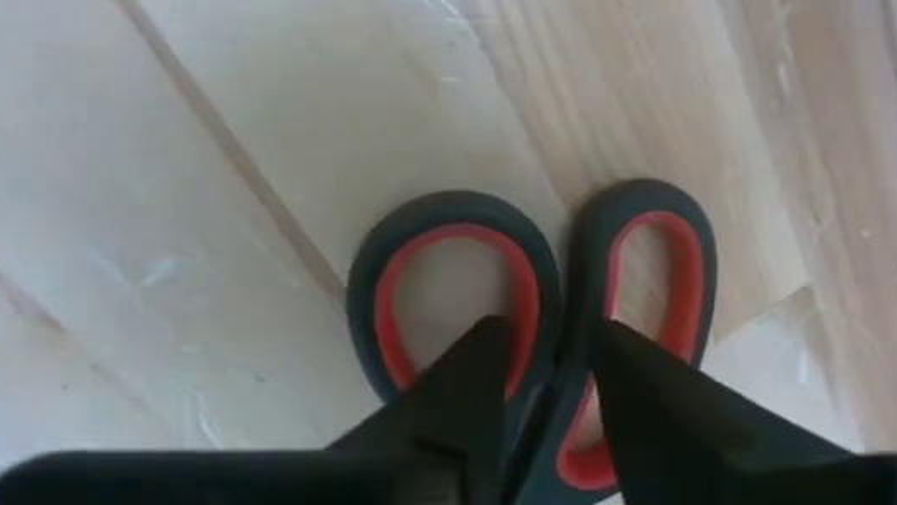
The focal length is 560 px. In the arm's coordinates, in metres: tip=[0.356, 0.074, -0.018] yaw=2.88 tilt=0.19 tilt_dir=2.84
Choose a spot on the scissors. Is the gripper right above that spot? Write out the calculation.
Scissors: at (538, 316)
Spot straight below the gripper: (554, 336)
Offset right in the image ≈ -0.004 m
Offset up in the image ≈ 0.008 m
Image right, in the arm's axes = (cos(yaw), sin(yaw)) = (cos(2.88), sin(2.88)) = (-0.966, 0.259)
Image up, in the arm's axes = (-sin(yaw), cos(yaw)) = (-0.259, -0.966)
Move = offset right × image right + offset up × image up = -0.004 × (-0.966, 0.259) + 0.008 × (-0.259, -0.966) = (0.002, -0.009) m
Goal = tip + move = (0.356, 0.074) + (0.002, -0.009) = (0.358, 0.065) m
Length of the move = √(0.002² + (-0.009)²) = 0.009 m
Lined up (within 0.02 m)? 0.009 < 0.02, so yes
